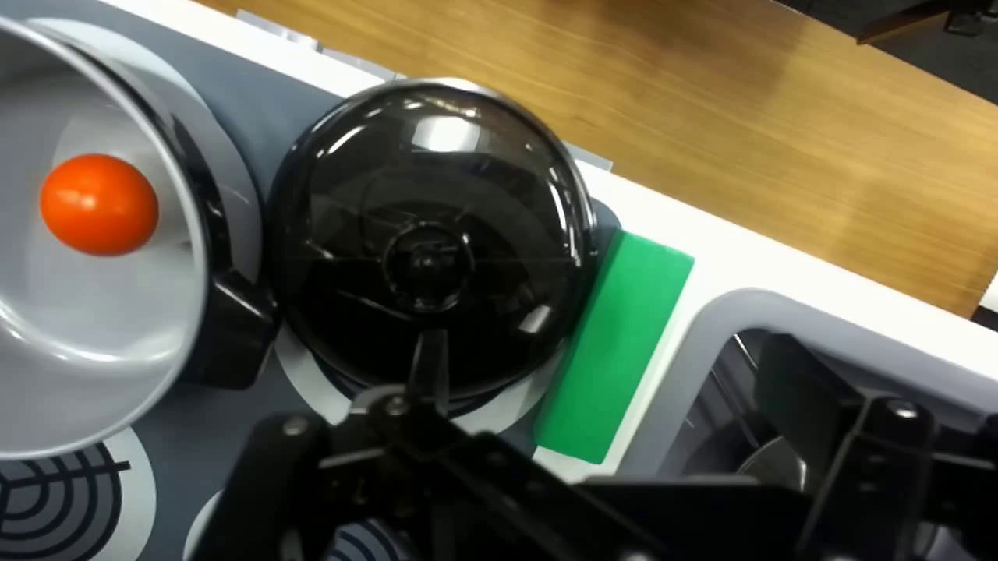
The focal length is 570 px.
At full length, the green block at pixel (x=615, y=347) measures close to 0.088 metres.
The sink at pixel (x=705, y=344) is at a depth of 0.229 metres.
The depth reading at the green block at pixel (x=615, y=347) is 0.215 metres.
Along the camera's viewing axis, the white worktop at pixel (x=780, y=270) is 0.224 metres out.
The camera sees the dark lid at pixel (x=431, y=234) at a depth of 0.203 metres.
